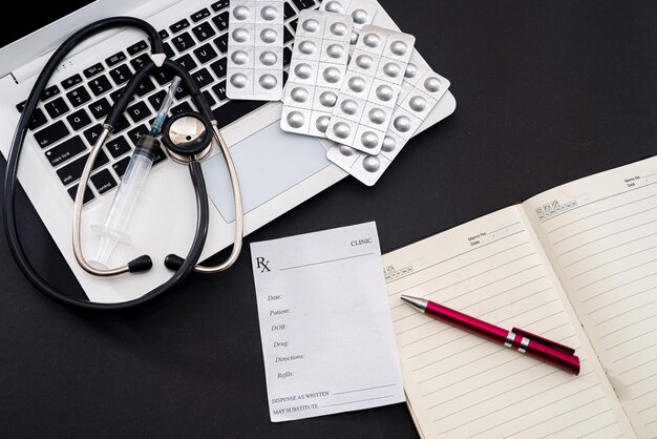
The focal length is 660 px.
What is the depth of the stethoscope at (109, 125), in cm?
65.9
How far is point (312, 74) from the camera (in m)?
0.72
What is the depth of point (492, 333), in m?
0.66
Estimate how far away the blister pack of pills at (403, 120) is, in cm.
71.6
